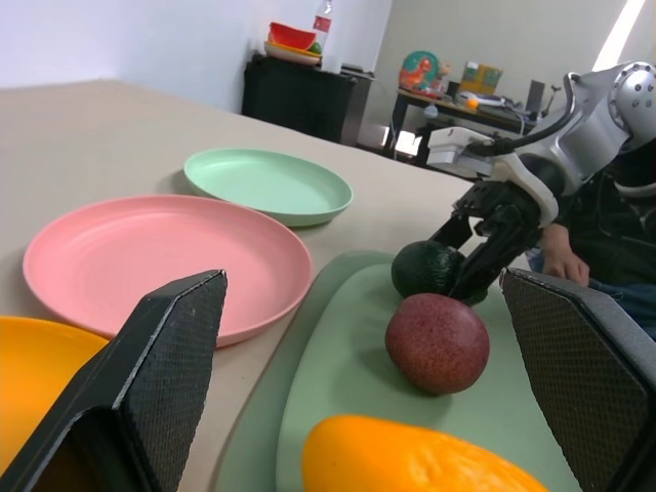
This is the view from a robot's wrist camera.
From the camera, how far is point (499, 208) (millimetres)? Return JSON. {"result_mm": 299}
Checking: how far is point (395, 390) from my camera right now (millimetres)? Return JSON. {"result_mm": 238}
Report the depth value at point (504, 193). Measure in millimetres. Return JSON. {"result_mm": 298}
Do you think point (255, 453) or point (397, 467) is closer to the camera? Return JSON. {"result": "point (397, 467)"}
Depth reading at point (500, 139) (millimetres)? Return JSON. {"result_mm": 304}
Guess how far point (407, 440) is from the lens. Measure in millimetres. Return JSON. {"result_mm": 150}
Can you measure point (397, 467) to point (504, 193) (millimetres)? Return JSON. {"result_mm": 224}
